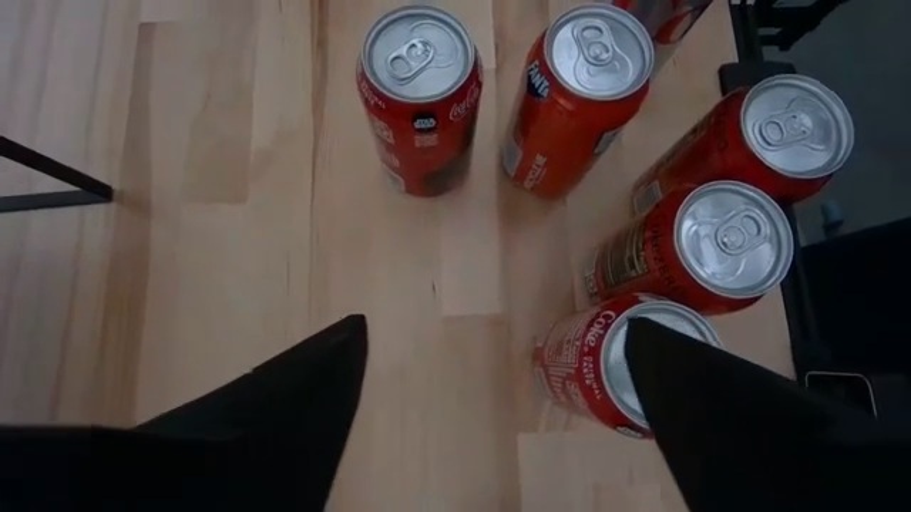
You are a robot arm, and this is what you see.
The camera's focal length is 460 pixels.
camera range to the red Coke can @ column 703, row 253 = 21 centimetres.
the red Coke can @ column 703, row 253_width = 5 centimetres.
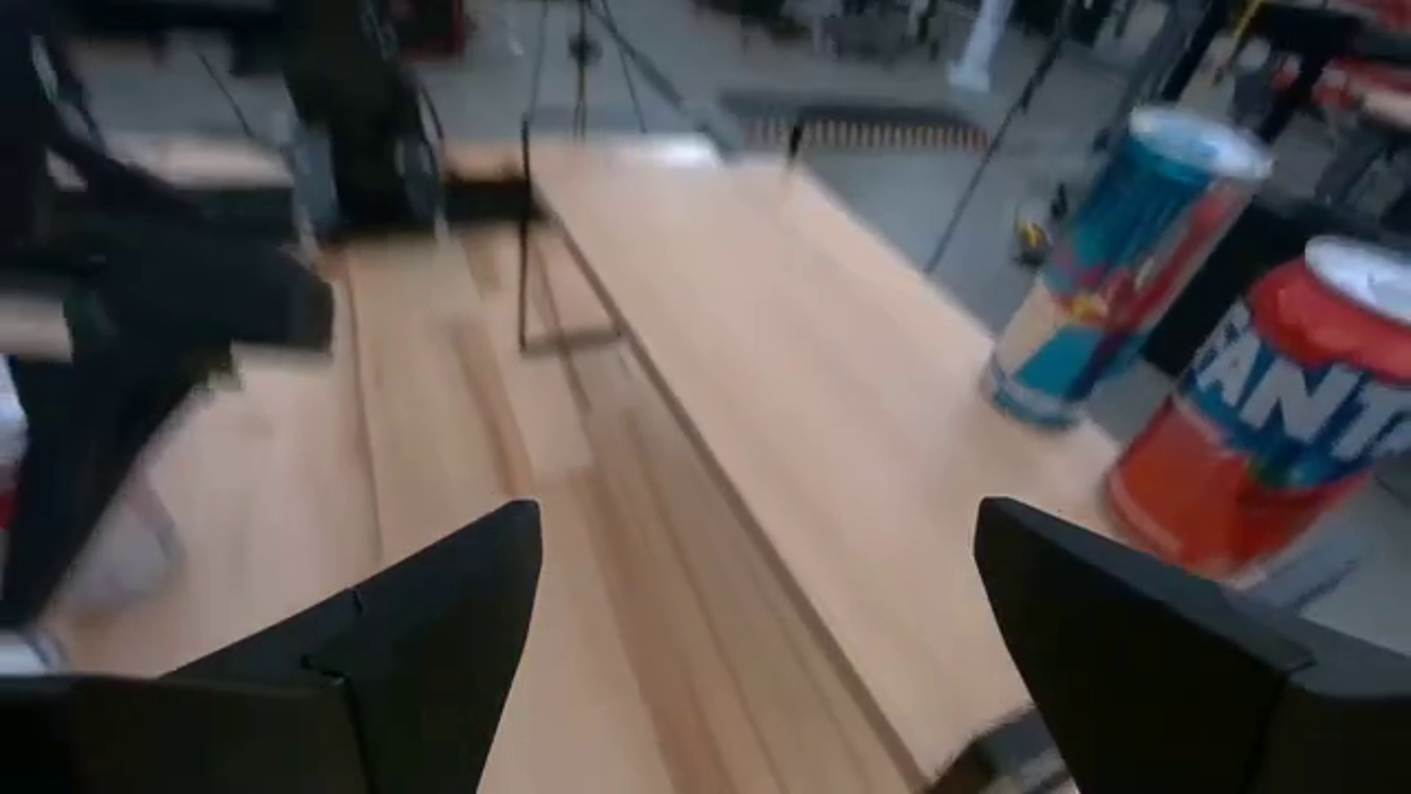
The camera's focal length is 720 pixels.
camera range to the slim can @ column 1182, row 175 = 26 centimetres.
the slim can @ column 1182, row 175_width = 5 centimetres.
